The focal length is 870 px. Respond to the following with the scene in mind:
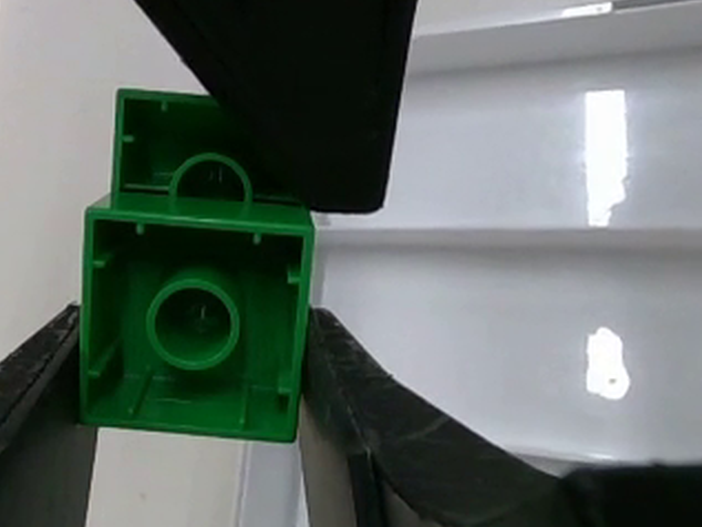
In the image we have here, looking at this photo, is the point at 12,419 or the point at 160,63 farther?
the point at 160,63

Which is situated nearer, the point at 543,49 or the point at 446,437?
the point at 446,437

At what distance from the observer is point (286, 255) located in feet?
0.412

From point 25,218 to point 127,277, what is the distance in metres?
0.424

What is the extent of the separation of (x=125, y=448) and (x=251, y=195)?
34.1 centimetres

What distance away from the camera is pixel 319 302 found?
0.396 m

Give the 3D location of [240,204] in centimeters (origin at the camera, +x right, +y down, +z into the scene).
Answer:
(-1.6, -0.9, 12.7)

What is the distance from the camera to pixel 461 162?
0.380m

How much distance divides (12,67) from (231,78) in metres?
0.493

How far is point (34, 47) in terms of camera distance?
54.7cm

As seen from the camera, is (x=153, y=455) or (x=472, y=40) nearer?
(x=472, y=40)

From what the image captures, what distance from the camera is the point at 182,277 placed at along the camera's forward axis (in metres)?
0.118

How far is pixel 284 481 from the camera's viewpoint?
1.232 ft

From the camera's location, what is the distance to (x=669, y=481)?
0.037m

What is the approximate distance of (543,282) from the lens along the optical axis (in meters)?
0.354

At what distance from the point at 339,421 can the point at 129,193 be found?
5.3 centimetres

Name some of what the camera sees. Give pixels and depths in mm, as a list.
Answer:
- green brick (193, 319): 126 mm

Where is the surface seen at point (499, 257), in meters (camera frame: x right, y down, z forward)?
(0.059, -0.003, 0.364)
